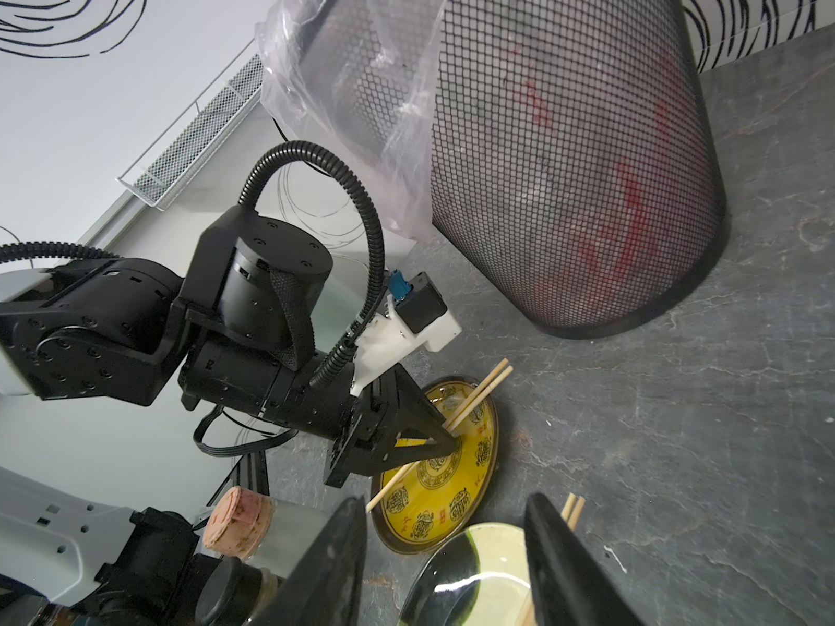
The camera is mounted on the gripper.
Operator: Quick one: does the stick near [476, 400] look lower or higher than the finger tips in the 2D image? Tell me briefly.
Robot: The stick near [476, 400] is higher in the 2D image.
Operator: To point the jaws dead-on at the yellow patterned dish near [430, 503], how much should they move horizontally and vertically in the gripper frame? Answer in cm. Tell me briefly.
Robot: Shift 1.3 cm left and 18.1 cm down.
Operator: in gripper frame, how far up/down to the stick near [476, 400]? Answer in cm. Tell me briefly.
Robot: Shift 11.4 cm down.
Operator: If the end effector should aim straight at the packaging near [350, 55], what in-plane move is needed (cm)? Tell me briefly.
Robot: Slide 4.3 cm left and 11.3 cm up.
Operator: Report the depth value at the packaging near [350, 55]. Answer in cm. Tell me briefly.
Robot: 15.5 cm.
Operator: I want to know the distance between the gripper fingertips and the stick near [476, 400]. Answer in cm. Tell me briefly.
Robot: roughly 21.4 cm
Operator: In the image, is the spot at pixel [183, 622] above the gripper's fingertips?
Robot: No.
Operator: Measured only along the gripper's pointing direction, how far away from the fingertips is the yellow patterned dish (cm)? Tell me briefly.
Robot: 13.6 cm in the pointing direction.
